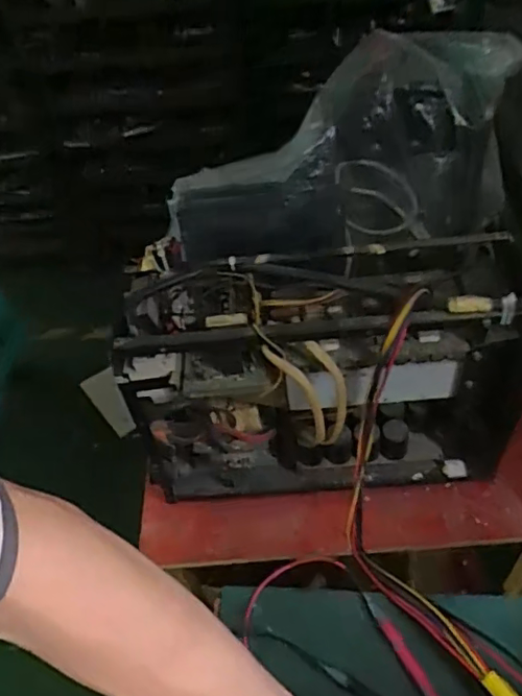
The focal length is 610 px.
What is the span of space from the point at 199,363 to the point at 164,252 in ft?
0.447

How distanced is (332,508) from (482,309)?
361 mm

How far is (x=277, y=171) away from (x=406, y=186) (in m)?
0.205

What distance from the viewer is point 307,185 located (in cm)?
76.0

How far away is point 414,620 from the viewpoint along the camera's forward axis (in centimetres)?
55.4

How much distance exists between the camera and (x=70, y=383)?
5.816 ft

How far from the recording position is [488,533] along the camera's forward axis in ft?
2.651

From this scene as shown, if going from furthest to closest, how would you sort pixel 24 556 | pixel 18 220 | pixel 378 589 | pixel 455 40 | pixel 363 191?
pixel 18 220, pixel 363 191, pixel 455 40, pixel 378 589, pixel 24 556

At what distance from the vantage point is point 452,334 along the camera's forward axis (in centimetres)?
66.1

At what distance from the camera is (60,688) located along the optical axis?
4.426 ft

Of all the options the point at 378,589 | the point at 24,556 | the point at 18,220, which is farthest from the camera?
the point at 18,220

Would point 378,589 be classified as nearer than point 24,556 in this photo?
No

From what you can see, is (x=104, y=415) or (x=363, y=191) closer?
(x=363, y=191)

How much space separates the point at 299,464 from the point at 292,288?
248 mm

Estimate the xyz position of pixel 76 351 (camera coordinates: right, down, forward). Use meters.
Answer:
(-0.560, 0.009, 1.862)

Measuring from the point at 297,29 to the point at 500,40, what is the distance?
111.5 cm

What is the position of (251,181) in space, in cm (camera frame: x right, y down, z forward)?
(-1.3, -21.7, 79.1)

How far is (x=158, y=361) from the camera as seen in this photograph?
66.8 cm

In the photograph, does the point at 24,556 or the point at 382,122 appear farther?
the point at 382,122

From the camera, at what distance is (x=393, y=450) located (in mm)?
821

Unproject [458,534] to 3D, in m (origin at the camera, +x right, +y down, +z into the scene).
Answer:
(0.266, 0.251, 0.811)

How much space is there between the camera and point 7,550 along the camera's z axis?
0.866ft

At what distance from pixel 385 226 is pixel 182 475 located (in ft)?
1.535
